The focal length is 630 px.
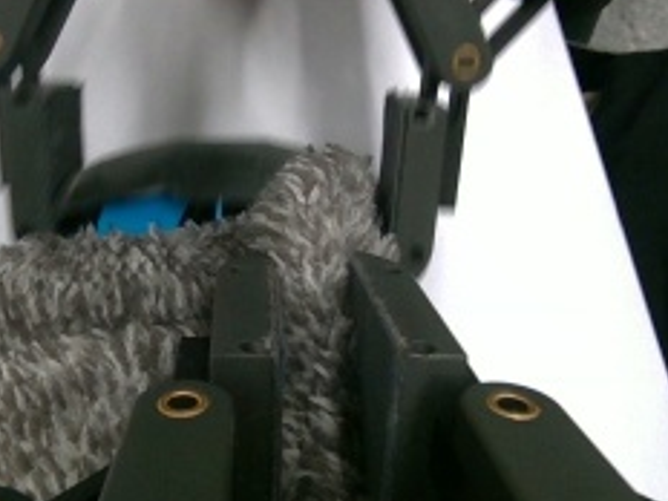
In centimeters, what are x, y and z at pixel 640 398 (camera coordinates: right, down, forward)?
(7.0, 3.4, 15.3)

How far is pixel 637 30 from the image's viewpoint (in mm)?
1064

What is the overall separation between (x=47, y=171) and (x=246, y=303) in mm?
65

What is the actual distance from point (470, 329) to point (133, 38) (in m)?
0.124

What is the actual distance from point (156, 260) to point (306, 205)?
2.4cm

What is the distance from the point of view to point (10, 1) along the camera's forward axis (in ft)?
0.355

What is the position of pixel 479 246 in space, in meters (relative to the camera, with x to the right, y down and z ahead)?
(0.036, -0.001, 0.164)

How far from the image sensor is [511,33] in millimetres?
121

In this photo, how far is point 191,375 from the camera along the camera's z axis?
0.239ft

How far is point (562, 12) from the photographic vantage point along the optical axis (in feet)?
1.450

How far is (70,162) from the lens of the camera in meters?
0.127

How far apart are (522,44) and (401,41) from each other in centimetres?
3.5

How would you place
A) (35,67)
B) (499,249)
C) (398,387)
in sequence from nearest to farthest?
(398,387) < (35,67) < (499,249)

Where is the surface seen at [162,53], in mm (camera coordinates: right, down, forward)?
(-50, -57, 178)

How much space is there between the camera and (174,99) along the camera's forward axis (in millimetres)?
172

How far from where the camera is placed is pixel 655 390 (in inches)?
6.09

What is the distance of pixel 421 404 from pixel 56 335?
0.052m

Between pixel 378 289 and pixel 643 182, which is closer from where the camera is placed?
pixel 378 289

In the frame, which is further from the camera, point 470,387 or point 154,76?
point 154,76

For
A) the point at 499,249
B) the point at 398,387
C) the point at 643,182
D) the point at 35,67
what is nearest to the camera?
the point at 398,387

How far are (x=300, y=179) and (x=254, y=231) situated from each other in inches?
0.43

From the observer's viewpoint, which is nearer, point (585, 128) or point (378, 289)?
point (378, 289)

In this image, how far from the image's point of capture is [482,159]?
174mm
